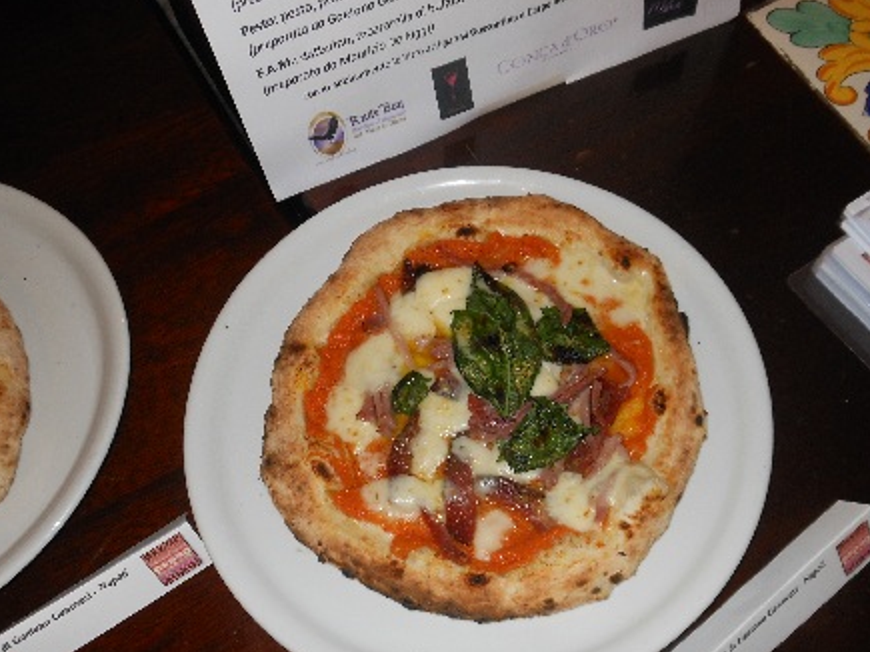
Q1. Compare pixel <115, 211> with the white ceramic plate at <439, 641>: which one is closer to the camera?
A1. the white ceramic plate at <439, 641>

Q2. Estimate how far from the lens pixel <793, 175> is. Roughly is fine.
A2. 83 cm

Q3. How far away from the viewer does the basil leaf at <497, 345> sit? Roughly is fine.
A3. 73 cm

Q4. Tell me the distance from the camera to the pizza at <485, 411>. Roughly is fine.
A4. 73 cm

Q5. How far is pixel <409, 449> from me, looking through this camera? Roughly is fine.
A5. 73 cm

Q6. dist the white ceramic plate at <439, 641> to the pizza at <485, 411>? Roughly is fine.
A6. 13 cm

Q7. What's the depth to pixel <43, 499>? Roughly is fine.
A7. 73 cm

